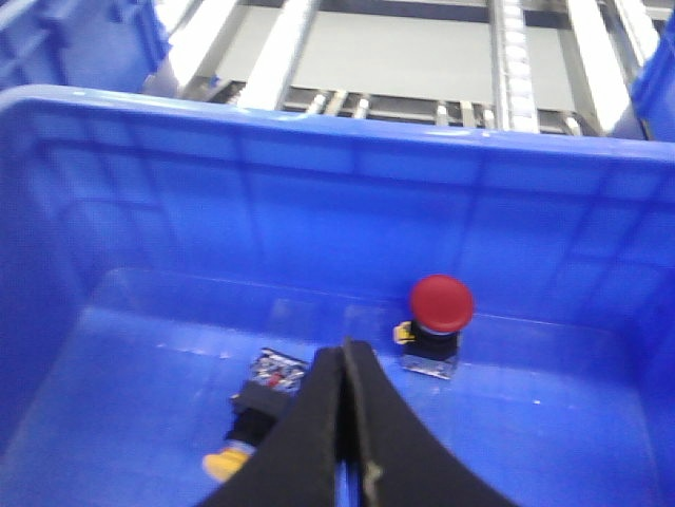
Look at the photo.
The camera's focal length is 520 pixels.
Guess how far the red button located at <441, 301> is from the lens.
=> about 296 millimetres
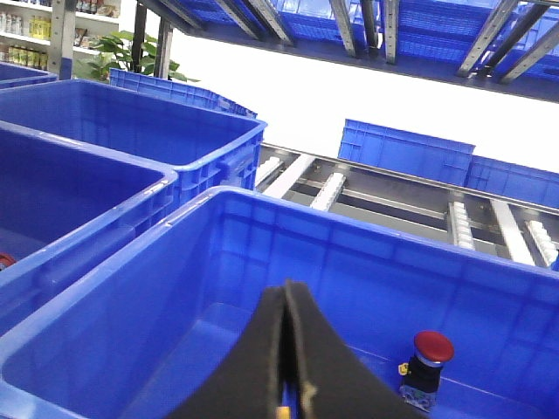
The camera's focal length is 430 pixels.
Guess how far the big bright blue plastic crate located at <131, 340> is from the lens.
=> about 363 millimetres
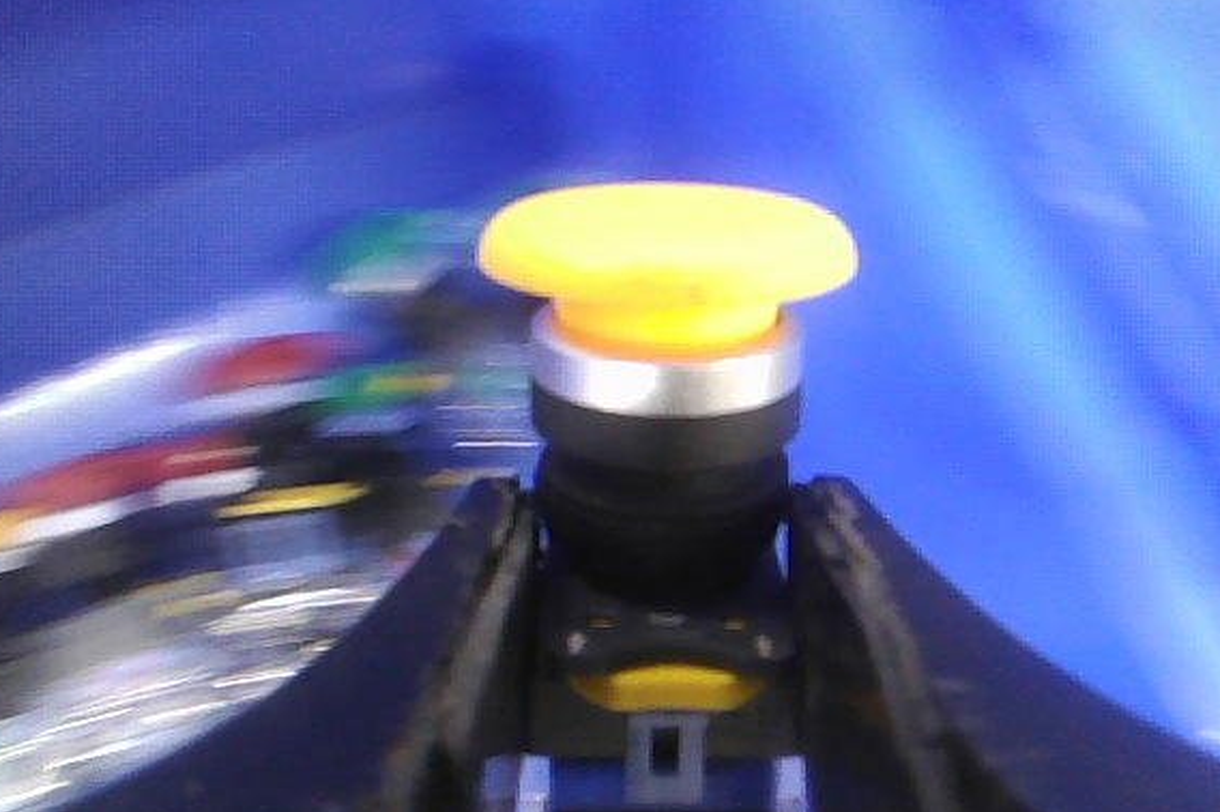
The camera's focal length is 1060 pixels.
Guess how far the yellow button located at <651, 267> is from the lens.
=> about 99 millimetres
